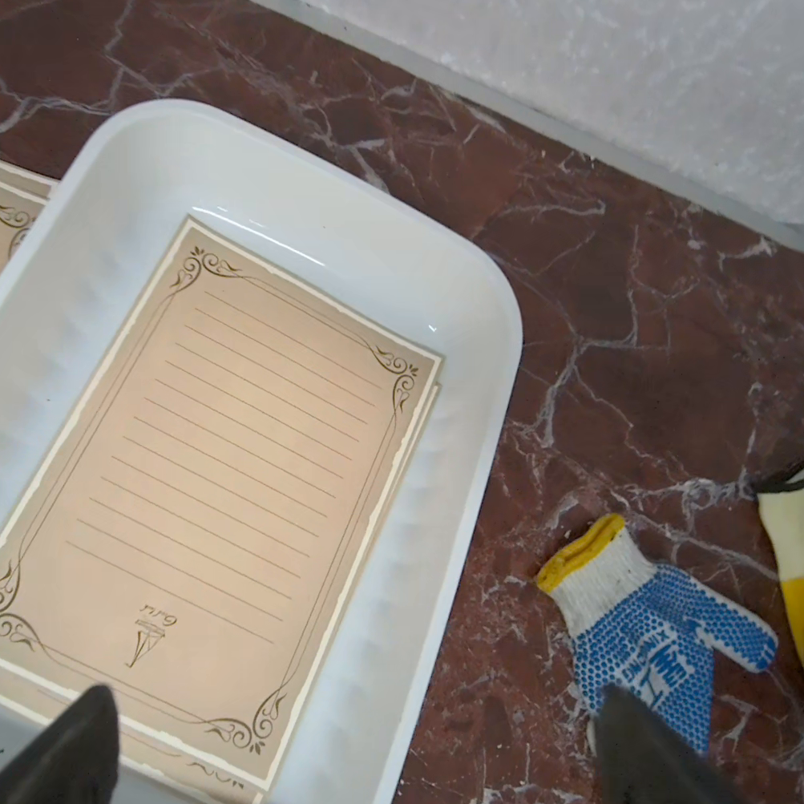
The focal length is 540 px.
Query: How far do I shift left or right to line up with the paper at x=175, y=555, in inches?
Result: left: 4.0
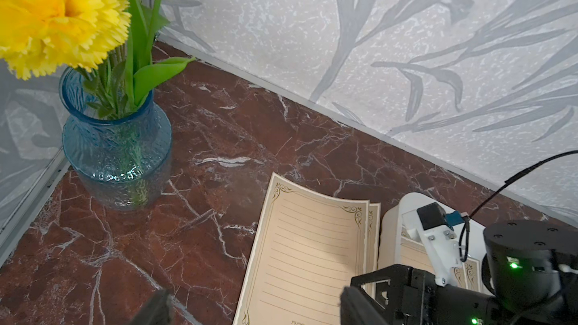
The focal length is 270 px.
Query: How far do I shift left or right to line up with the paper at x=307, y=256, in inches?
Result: right: 3.4
